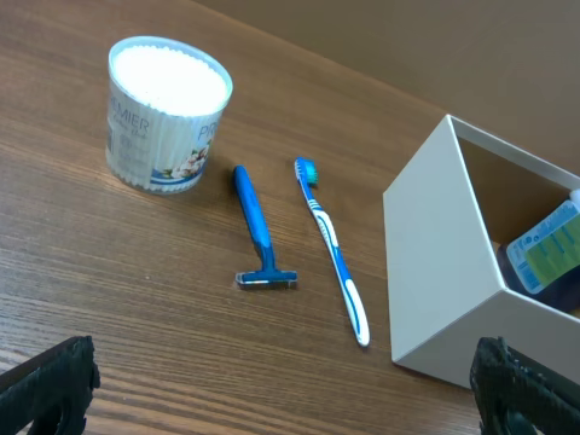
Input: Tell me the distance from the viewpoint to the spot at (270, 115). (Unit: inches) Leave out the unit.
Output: 16.4
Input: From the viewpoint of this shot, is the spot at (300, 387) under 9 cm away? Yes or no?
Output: no
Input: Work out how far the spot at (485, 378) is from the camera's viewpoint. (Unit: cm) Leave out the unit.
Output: 9.0
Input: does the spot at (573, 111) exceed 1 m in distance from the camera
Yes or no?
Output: no
